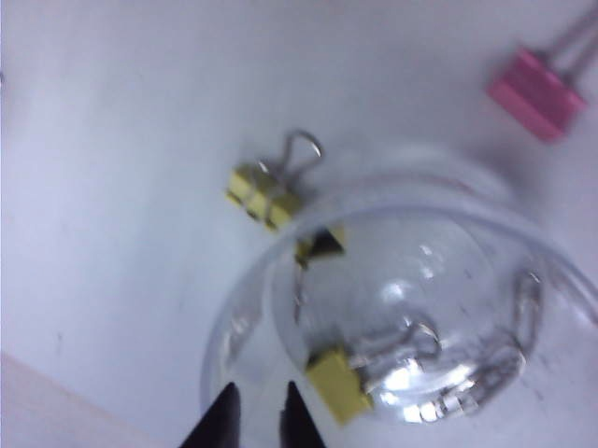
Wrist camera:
[INFO] farther from viewpoint the spot at column 132, row 418 vs the spot at column 299, row 427: The spot at column 132, row 418.
[INFO] line length the spot at column 299, row 427 to the spot at column 272, row 224: 0.085 m.
[INFO] the spot at column 471, row 117 depth: 0.141 m.
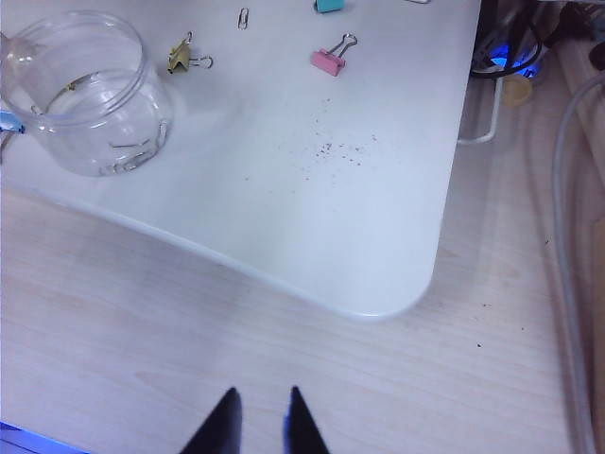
[INFO] line length the spot at column 44, row 368 to the spot at column 47, row 185: 0.135 m.
[INFO] the spot at column 47, row 185 depth: 0.320 m.
